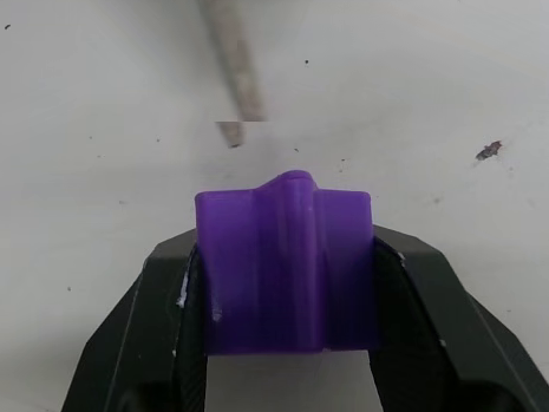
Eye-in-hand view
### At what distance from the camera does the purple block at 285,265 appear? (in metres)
About 0.078 metres

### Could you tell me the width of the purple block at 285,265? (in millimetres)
About 30 millimetres

